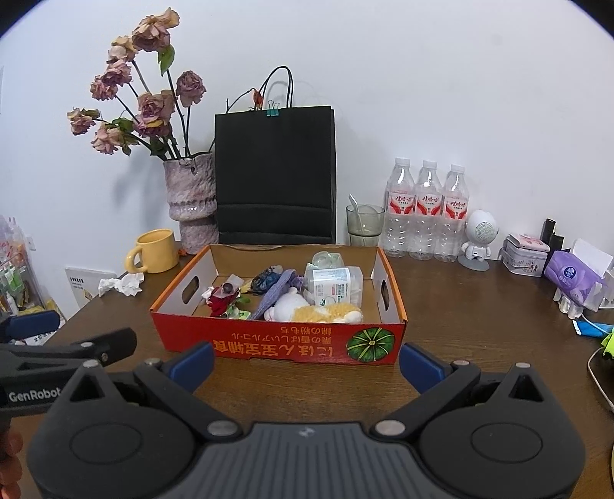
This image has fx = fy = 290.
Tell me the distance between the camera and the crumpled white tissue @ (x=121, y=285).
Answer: 51.3 centimeters.
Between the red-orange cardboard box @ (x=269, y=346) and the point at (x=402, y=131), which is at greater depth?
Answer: The point at (x=402, y=131) sits farther back.
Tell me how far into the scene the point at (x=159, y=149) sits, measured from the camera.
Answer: The point at (x=159, y=149) sits about 53.4 centimeters away.
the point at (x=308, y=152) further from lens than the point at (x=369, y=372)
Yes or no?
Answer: yes
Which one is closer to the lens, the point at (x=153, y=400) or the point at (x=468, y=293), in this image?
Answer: The point at (x=153, y=400) is closest.
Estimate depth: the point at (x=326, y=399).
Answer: Maybe 30.4 centimeters.
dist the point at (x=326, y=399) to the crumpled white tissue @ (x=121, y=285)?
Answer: roughly 48.3 centimeters
